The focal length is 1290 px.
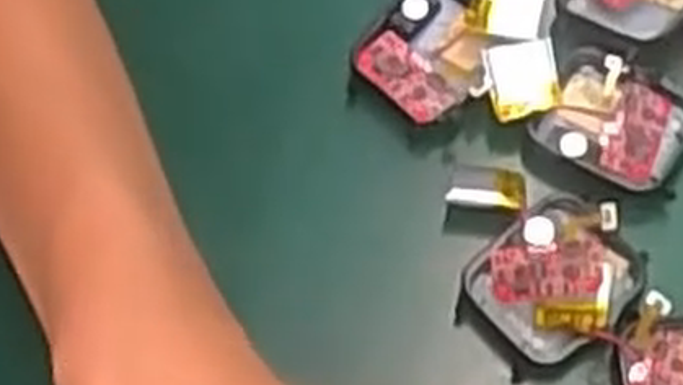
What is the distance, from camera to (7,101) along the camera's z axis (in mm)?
326

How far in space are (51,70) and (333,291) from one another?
0.323ft

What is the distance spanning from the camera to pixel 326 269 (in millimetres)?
368

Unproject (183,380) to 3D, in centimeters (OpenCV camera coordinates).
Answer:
(-3.4, 4.1, 28.3)

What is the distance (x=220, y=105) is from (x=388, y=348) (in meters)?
0.087

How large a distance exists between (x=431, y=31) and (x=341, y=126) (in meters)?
0.038

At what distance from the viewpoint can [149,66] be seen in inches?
15.06

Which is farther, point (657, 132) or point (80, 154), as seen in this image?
point (657, 132)

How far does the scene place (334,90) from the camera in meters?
0.384

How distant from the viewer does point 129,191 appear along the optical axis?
31.0 centimetres

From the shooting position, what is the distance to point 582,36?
37.3 cm

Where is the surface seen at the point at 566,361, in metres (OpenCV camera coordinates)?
(0.060, 0.045, 0.344)

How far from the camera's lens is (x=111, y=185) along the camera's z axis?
1.011 ft

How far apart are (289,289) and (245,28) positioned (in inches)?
3.19

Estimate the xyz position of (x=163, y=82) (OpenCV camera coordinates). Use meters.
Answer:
(-0.052, -0.032, 0.382)

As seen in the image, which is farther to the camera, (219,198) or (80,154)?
(219,198)

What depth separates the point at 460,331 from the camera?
1.170ft

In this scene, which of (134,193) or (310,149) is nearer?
(134,193)

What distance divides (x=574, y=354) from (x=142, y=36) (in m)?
0.156

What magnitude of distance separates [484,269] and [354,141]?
0.195 feet

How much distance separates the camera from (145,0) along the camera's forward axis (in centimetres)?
39.0
